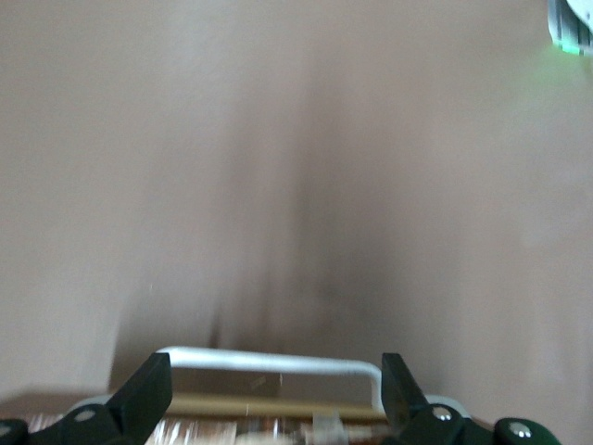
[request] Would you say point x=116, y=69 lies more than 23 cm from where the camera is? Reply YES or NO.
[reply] YES
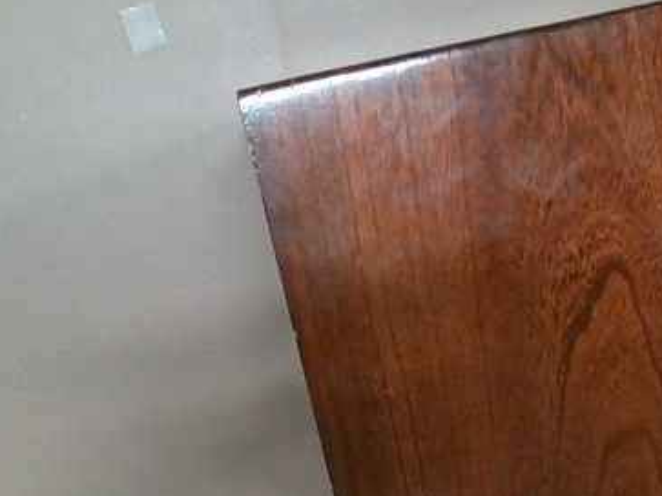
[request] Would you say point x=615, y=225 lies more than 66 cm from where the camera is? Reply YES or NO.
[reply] NO
